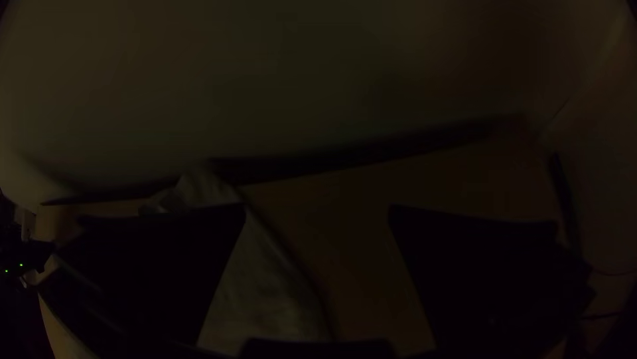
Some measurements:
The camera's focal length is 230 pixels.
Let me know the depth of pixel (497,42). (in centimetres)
14.0 cm.
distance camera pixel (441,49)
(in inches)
6.0 in.
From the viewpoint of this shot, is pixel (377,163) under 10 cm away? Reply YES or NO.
NO.
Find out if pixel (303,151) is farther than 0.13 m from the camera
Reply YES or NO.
YES.
